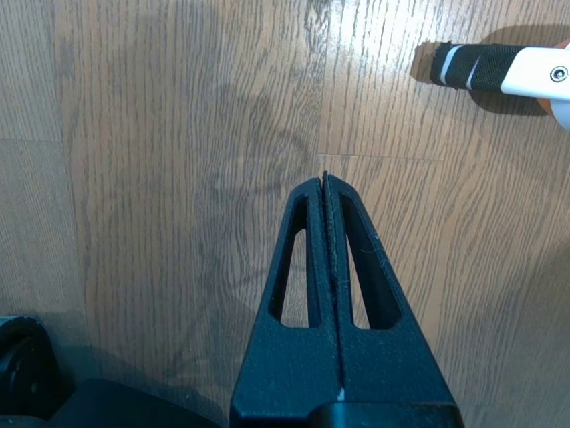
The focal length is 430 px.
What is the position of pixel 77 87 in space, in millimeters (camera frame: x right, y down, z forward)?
(-188, -114, 389)

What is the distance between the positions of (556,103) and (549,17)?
13.1 centimetres

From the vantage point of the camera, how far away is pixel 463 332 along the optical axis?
1.545 ft

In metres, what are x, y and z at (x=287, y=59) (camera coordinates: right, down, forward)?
(0.001, -0.134, 0.373)

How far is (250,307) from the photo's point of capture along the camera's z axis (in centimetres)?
46.7

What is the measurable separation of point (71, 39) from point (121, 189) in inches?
5.48

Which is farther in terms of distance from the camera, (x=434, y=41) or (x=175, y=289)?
(x=175, y=289)

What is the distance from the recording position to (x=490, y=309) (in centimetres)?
46.0

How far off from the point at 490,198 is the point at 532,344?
0.609 feet

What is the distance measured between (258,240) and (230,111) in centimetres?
13.0

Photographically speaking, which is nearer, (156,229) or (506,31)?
(506,31)

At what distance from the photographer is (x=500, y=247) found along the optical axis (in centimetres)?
43.3

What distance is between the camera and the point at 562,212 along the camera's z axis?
0.418m

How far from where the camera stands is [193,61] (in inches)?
14.79

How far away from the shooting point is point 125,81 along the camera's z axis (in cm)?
38.5

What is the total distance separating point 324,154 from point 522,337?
30.2 cm

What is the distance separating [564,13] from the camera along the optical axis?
354mm

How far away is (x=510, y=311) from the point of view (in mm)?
460

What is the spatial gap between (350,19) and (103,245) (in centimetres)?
32.4

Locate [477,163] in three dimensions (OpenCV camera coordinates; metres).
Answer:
(0.179, -0.047, 0.402)

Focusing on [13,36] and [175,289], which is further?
[175,289]
